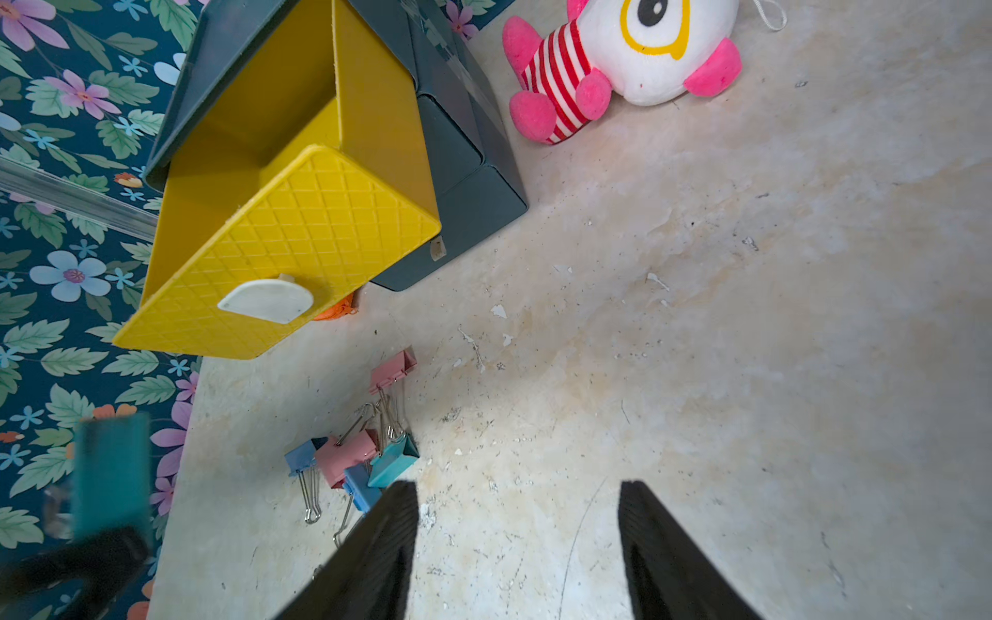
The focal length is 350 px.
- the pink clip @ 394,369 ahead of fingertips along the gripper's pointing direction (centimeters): 22.7
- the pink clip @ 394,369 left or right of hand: left
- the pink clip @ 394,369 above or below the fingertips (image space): above
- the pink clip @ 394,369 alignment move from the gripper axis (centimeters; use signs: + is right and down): (-12.2, 12.9)
